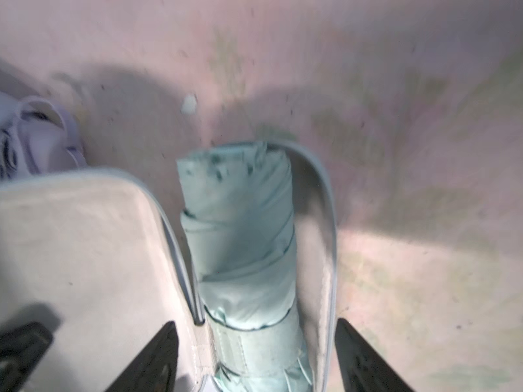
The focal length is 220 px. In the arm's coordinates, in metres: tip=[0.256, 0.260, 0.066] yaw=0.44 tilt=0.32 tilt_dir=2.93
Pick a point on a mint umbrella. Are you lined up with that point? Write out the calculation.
Mint umbrella: pixel (239, 230)
Where the gripper would land: (257, 312)
Offset right in the image ~ -0.009 m
Offset up in the image ~ 0.038 m
Image right, in the arm's axes = (cos(yaw), sin(yaw)) = (cos(0.44), sin(0.44)) = (0.905, 0.426)
Image up, in the arm's axes = (-sin(yaw), cos(yaw)) = (-0.426, 0.905)
Move = offset right * image right + offset up * image up = -0.009 * (0.905, 0.426) + 0.038 * (-0.426, 0.905) = (-0.024, 0.031) m
Goal = tip + move = (0.256, 0.260) + (-0.024, 0.031) = (0.232, 0.291) m
Length of the move = sqrt((-0.024)**2 + 0.031**2) = 0.039 m
Lined up (within 0.02 m)? 0.039 >= 0.02, so no
